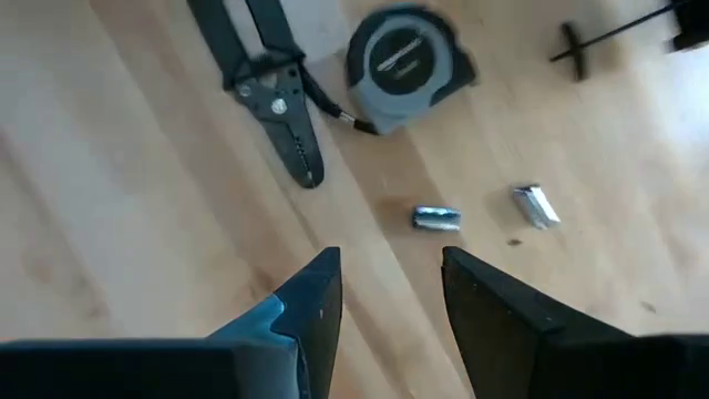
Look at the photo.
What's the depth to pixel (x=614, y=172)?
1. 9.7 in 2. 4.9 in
1

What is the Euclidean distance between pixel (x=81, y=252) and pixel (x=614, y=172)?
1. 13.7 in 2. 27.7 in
1

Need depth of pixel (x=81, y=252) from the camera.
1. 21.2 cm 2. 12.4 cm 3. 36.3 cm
1

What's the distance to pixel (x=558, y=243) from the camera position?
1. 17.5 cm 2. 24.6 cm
2

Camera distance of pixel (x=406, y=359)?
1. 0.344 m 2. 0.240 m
2

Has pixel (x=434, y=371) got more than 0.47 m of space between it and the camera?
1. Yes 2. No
2

